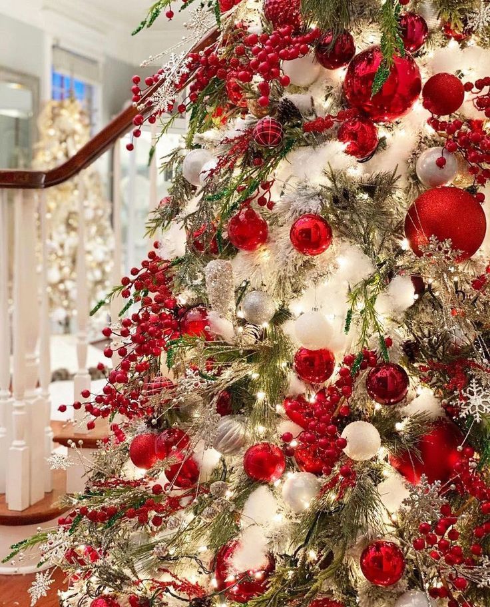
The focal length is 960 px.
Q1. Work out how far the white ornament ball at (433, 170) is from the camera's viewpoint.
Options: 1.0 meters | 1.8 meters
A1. 1.8 meters

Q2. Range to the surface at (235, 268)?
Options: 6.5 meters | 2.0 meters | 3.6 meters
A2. 2.0 meters

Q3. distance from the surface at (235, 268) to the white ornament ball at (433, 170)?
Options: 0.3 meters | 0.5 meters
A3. 0.5 meters

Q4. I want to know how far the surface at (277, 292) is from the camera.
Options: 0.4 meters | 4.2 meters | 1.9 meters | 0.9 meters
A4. 1.9 meters

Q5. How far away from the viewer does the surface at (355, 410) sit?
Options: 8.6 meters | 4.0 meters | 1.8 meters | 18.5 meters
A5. 1.8 meters

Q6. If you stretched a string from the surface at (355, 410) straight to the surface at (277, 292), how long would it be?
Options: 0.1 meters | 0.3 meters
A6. 0.3 meters

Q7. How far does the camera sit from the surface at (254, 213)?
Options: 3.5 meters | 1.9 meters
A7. 1.9 meters

